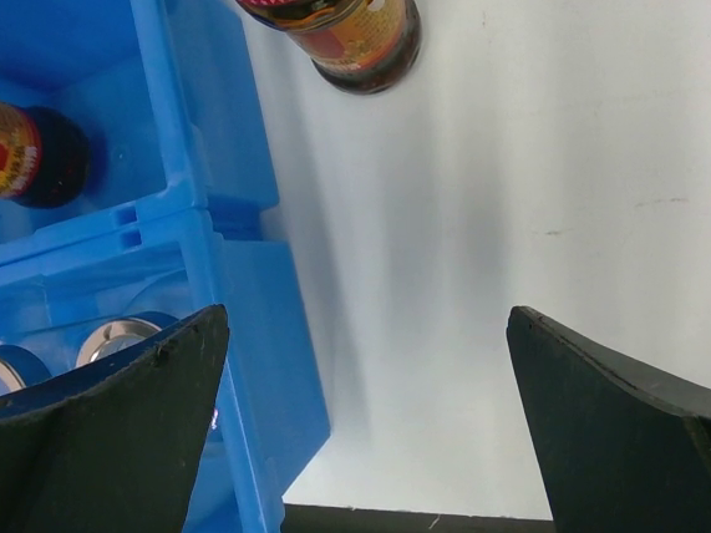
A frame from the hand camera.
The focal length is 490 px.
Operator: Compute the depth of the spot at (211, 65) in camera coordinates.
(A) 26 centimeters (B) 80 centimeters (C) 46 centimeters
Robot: (A) 26 centimeters
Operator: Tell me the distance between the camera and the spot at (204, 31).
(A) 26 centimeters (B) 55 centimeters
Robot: (A) 26 centimeters
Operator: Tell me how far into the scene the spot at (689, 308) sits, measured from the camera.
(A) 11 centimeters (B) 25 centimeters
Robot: (B) 25 centimeters
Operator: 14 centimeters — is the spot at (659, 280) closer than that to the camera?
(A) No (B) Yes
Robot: (A) No
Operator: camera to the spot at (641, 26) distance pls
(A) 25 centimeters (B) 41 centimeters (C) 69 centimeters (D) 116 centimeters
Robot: (A) 25 centimeters
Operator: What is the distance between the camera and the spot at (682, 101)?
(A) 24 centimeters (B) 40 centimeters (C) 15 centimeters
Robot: (A) 24 centimeters
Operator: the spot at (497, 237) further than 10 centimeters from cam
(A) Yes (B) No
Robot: (A) Yes
